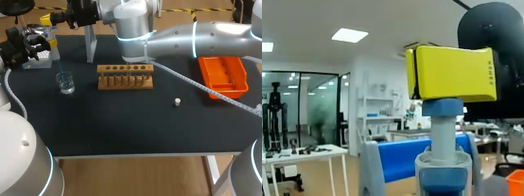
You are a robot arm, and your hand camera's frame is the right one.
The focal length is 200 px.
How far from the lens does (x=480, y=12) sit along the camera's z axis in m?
0.16

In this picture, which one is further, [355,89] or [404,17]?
[355,89]

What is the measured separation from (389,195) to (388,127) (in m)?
2.77

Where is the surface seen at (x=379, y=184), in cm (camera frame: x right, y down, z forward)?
(-2.6, 13.6, 30.2)

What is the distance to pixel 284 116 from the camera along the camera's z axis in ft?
9.16

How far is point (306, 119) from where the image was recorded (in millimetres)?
5608

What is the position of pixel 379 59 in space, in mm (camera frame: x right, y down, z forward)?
(-394, -1076, 5529)

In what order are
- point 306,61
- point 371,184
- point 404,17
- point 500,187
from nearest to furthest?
point 371,184
point 500,187
point 404,17
point 306,61

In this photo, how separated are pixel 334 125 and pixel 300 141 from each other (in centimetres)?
122.0

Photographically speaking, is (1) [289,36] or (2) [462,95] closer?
(2) [462,95]

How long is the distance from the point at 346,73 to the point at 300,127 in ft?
6.88

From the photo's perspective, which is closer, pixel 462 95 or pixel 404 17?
pixel 462 95

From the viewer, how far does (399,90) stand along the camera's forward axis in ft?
18.83

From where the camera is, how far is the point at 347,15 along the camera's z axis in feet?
10.18

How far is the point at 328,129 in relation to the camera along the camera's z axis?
19.742 ft

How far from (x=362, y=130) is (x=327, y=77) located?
2254 millimetres

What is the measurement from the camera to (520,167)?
1.56 metres

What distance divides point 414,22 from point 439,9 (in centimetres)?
59.6

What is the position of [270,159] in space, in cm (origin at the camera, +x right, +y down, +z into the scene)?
(-106.3, 43.9, 141.8)

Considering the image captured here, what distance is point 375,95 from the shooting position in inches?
208.04

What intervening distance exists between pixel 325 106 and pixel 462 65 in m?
6.30

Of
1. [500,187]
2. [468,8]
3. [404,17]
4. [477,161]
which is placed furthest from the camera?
[404,17]

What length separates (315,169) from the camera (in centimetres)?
371.2
